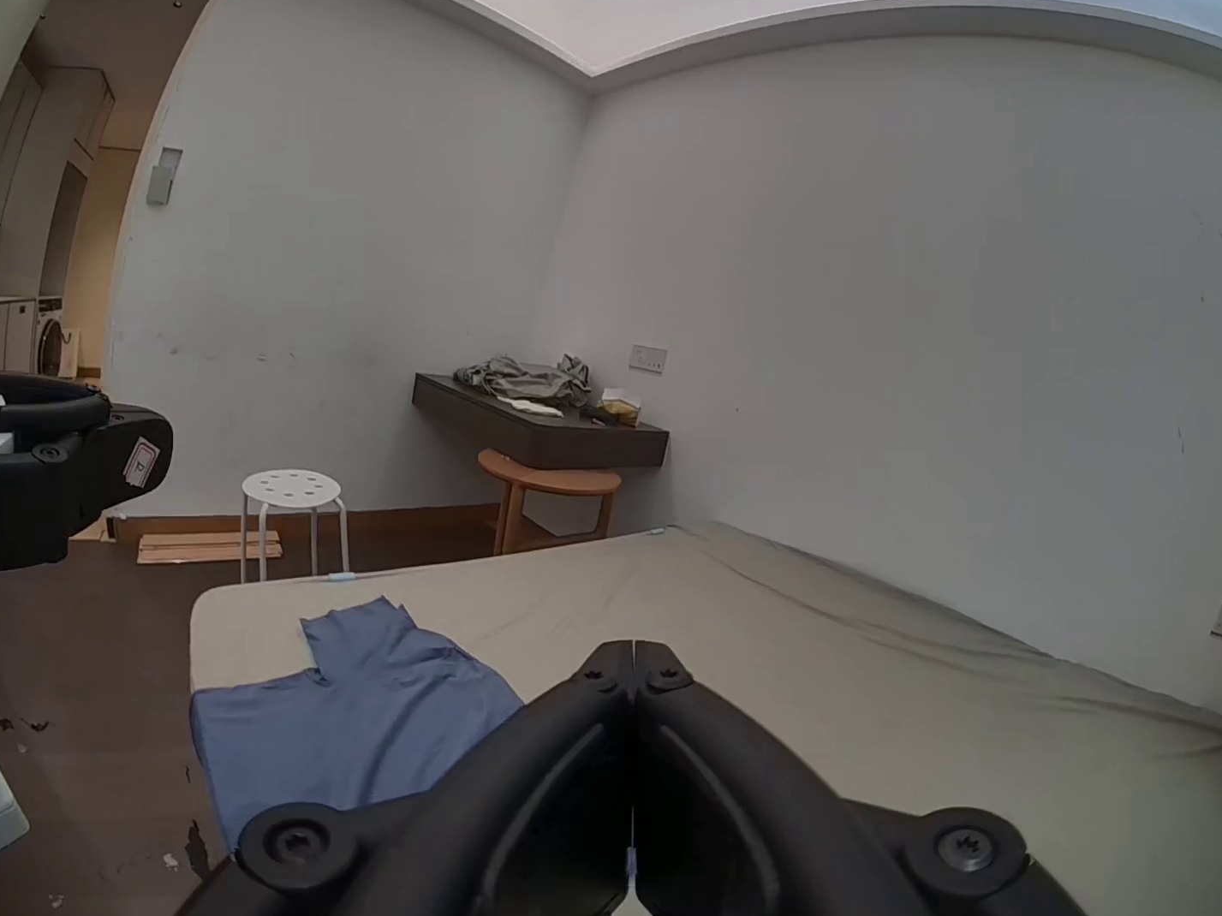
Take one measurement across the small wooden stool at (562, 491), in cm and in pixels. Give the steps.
Actual span ≈ 34.8 cm
Endpoints: (501, 501), (620, 482)
Span in pixels = √((620 - 501)² + (501 - 482)²) = 121 px
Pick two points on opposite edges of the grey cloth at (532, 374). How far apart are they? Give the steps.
Actual span ≈ 47.8 cm
Endpoints: (471, 365), (589, 384)
Span in pixels = √((589 - 471)² + (384 - 365)²) = 120 px
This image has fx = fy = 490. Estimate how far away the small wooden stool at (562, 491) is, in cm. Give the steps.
Distance = focal length × actual span / span in pixels = 490 × 34.8 / 121 = 140.9 cm
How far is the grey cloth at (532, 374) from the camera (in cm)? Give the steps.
Distance = focal length × actual span / span in pixels = 490 × 47.8 / 120 = 195.2 cm
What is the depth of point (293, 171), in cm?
134.2
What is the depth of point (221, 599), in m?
0.571
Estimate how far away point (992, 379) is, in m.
1.086
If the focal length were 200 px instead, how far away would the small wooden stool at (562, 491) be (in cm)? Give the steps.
Distance = focal length × actual span / span in pixels = 200 × 34.8 / 121 = 57.5 cm
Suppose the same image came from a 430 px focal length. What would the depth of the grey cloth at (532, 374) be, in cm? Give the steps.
Distance = focal length × actual span / span in pixels = 430 × 47.8 / 120 = 171.3 cm
